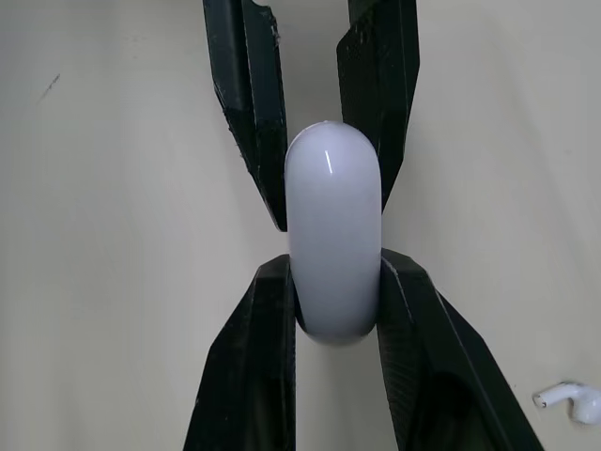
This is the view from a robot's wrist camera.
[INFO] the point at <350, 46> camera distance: 10.8 cm
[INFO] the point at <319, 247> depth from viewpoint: 7.5 cm
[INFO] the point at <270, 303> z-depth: 6.9 cm
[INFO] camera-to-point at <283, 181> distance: 9.0 cm
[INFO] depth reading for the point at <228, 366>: 6.3 cm
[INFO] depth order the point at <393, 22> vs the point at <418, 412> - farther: the point at <393, 22>
